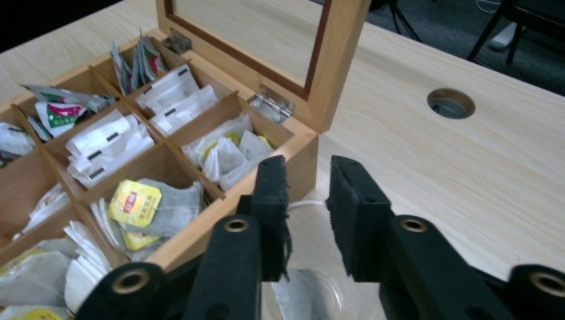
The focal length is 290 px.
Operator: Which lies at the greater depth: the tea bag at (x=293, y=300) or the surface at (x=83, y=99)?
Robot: surface at (x=83, y=99)
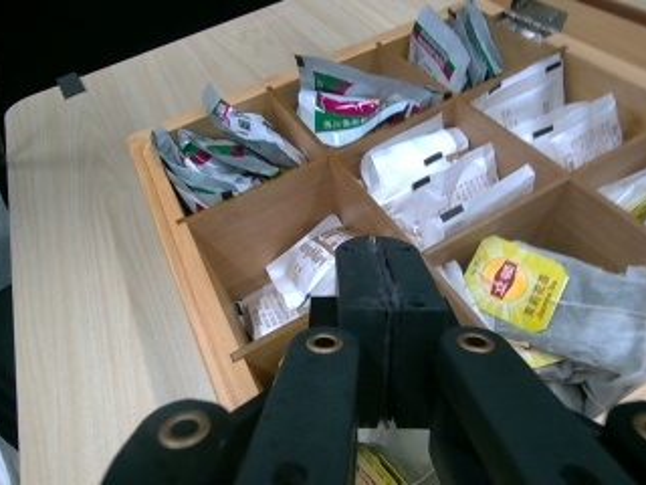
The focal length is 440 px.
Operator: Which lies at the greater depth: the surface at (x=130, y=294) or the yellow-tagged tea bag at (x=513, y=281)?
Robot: surface at (x=130, y=294)
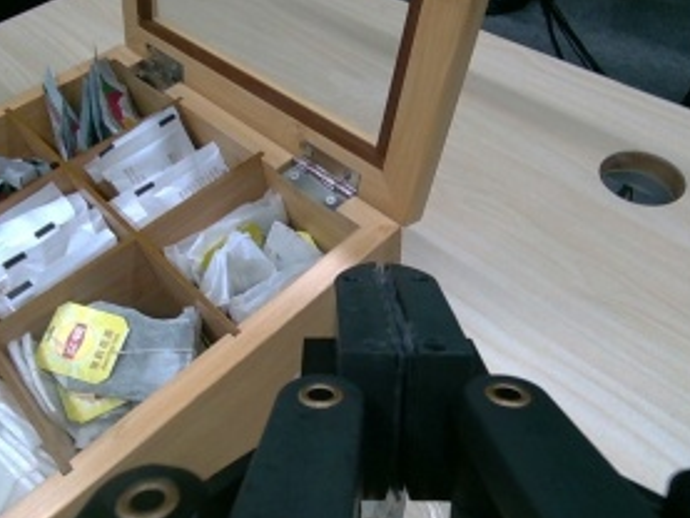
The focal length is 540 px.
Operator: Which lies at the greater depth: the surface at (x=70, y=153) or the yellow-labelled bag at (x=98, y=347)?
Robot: surface at (x=70, y=153)
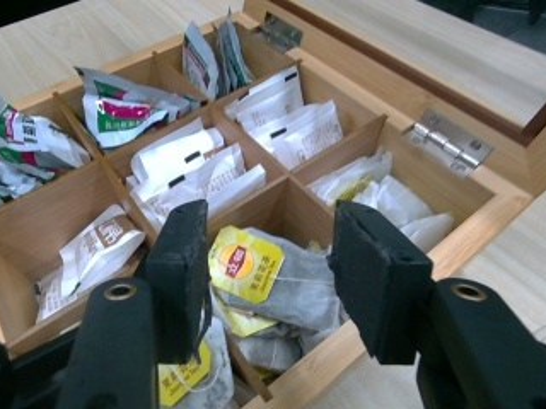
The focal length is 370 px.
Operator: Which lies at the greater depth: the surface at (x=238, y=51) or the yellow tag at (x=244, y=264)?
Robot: surface at (x=238, y=51)
